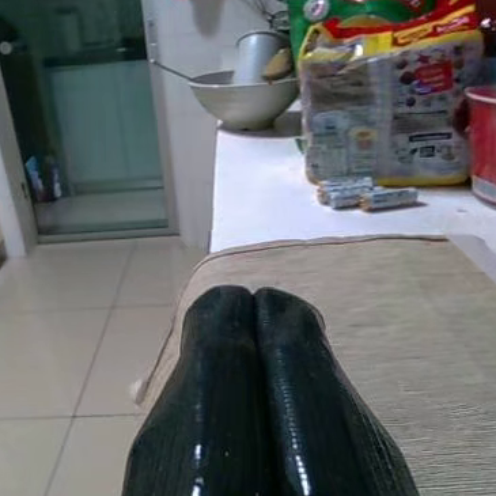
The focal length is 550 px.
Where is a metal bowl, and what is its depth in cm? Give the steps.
Position in the image: (242, 106)
Edges: (196, 96), (289, 106)
Size in the image = √((289 - 196)² + (106 - 96)²) = 94 px
Real size ≈ 12.4 cm
Distance = focal length · real size / size in the image = 550 · 12.4 / 94 = 72.6 cm
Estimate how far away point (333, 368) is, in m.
0.075
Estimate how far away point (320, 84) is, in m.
0.477
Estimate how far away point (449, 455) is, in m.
0.209
